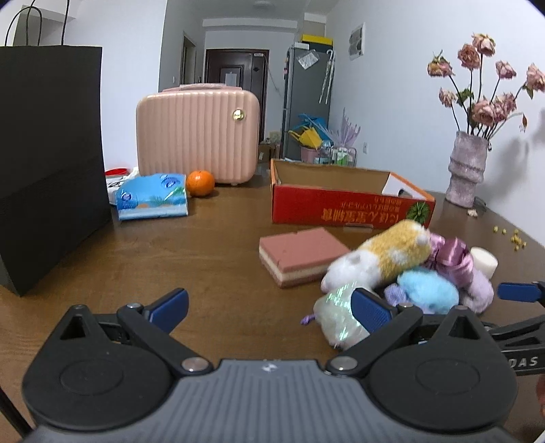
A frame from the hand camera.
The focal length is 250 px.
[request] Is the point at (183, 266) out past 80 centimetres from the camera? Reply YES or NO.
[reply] NO
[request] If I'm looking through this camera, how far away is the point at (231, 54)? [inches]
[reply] 154.5 inches
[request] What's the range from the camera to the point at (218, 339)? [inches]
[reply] 8.7 inches
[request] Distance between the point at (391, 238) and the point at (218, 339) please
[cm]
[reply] 21.0 centimetres
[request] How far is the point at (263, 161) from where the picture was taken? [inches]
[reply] 169.8 inches
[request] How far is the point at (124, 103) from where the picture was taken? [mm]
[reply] 2272 millimetres
